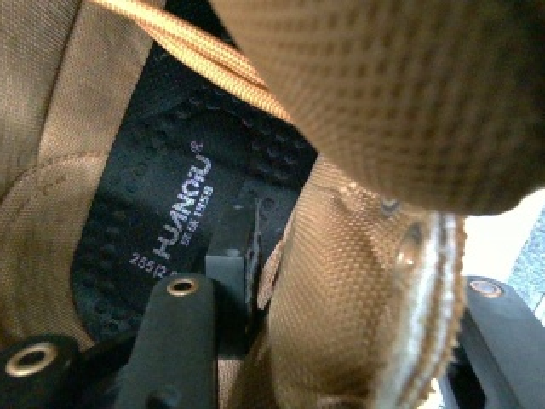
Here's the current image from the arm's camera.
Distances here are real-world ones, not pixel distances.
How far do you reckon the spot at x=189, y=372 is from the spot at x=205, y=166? 13.6 centimetres
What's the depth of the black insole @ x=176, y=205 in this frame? 18.3 centimetres
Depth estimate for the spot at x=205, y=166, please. 18.1 centimetres
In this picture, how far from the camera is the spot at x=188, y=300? 6.8 centimetres
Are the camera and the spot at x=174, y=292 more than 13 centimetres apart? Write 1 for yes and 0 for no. 0
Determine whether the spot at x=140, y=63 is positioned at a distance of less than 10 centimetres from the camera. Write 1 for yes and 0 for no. 0
